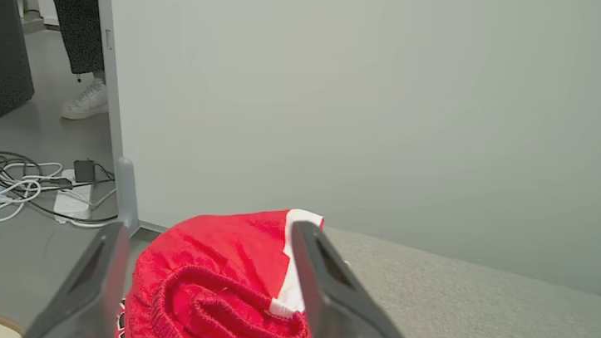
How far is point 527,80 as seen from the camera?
2.148 ft

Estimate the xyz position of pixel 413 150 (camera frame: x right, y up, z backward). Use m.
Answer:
(0.183, 0.029, -0.729)

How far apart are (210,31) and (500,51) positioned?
17.28 inches

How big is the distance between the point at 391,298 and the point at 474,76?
0.394 meters

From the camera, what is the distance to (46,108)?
1.571 meters

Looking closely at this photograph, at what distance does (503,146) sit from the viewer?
0.700 m

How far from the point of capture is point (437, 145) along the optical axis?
0.719m

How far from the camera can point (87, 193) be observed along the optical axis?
3.541 ft

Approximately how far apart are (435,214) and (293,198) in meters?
0.254

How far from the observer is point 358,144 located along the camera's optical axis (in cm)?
74.0

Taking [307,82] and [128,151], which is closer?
[307,82]

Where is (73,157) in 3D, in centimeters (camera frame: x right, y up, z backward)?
(-76.5, 4.6, -127.4)

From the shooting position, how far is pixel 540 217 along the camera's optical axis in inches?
29.05

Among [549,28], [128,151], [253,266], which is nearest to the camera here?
[253,266]

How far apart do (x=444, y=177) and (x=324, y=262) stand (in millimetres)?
686

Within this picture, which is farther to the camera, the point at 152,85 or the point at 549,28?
the point at 152,85

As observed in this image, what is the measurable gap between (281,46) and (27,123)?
1255mm

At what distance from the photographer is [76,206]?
1.025 meters

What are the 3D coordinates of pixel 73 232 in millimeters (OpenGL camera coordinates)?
(-574, -160, -942)

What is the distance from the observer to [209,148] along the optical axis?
798 mm

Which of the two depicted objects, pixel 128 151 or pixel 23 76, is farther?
pixel 23 76

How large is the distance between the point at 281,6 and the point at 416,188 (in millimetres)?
382

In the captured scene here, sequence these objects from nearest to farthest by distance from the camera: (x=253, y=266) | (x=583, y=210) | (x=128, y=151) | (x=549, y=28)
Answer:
(x=253, y=266), (x=549, y=28), (x=583, y=210), (x=128, y=151)
